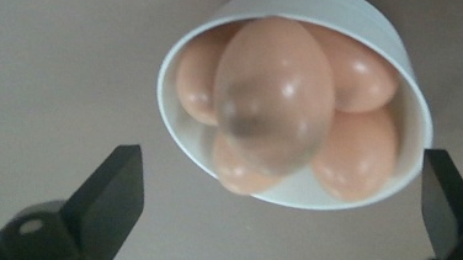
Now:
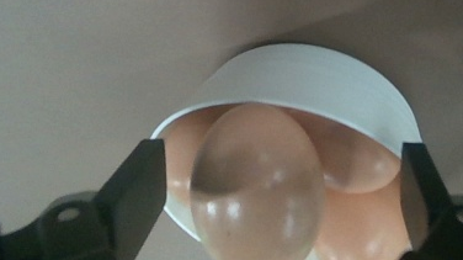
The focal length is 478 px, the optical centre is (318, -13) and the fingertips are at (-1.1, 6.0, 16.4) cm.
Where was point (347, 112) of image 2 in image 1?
[356, 29]
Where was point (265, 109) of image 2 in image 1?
[285, 22]
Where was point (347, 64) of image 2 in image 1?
out of view
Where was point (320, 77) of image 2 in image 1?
[330, 3]
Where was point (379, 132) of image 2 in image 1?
[382, 49]
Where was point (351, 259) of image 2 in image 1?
[344, 174]
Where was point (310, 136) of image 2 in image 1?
[323, 49]
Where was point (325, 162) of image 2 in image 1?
[335, 74]
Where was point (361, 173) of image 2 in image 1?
[359, 94]
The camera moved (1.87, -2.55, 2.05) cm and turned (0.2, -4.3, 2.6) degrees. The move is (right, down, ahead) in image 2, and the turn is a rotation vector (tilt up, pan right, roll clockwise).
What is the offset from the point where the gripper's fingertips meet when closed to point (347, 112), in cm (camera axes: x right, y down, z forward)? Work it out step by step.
Match in image 1: (356, 29)
Lens distortion: small
Without the rotation = (356, 29) rotated by (-0.2, 4.3, -2.6) degrees = (394, 28)
Shift in y = 28 − 112 = -84 px
Pixels from centre = 28 − (-13) = 41 px
Depth = (focal length × move down − pixels from centre × move ahead) ÷ shift = (478 × (-2.55) − 41 × 2.05) ÷ (-84) = (-1218.9 − 84.05) ÷ (-84) = -1302.95 ÷ (-84) = 15.5 cm
Right of the camera = (x − centre x) × depth ÷ focal length = (347 − 318) × 15.5 ÷ 478 = 0.9 cm
Down from the camera = (y − centre y) × depth ÷ focal length = (112 − (-13)) × 15.5 ÷ 478 = 4.1 cm
From the fingertips = (right, down, depth) − fingertips = (0.9, 4.1, 15.5) − (-1.1, 6.0, 16.4) = (2.0, -1.9, -0.9) cm
Between the fingers? no
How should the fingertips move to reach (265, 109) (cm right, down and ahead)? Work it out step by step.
Match in image 1: (285, 22)
Lens distortion: small
Without the rotation = (285, 22) rotated by (-0.2, 4.3, -2.6) degrees = (323, 24)
Shift in y = 24 − 109 = -85 px
Pixels from centre = 24 − (-13) = 37 px
Depth = (focal length × move down − pixels from centre × move ahead) ÷ shift = (478 × (-2.55) − 37 × 2.05) ÷ (-85) = (-1218.9 − 75.85) ÷ (-85) = -1294.75 ÷ (-85) = 15.2 cm
Right of the camera = (x − centre x) × depth ÷ focal length = (265 − 318) × 15.2 ÷ 478 = -1.7 cm
Down from the camera = (y − centre y) × depth ÷ focal length = (109 − (-13)) × 15.2 ÷ 478 = 3.9 cm
From the fingertips = (right, down, depth) − fingertips = (-1.7, 3.9, 15.2) − (-1.1, 6.0, 16.4) = (-0.6, -2.1, -1.2) cm
Between the fingers? no
